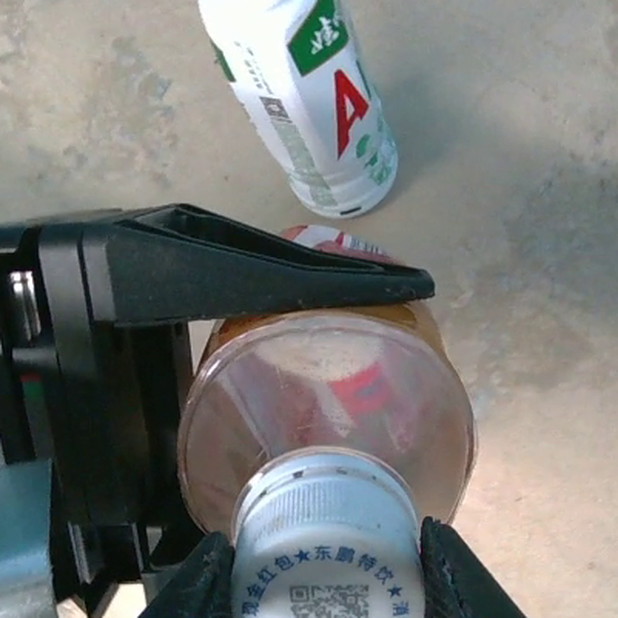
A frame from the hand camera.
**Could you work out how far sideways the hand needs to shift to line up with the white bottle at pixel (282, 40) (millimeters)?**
20 millimeters left.

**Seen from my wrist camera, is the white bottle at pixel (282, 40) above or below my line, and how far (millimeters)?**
73 millimeters up.

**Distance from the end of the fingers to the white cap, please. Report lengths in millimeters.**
11 millimeters.

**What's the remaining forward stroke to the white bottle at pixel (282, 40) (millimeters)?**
194 millimeters.

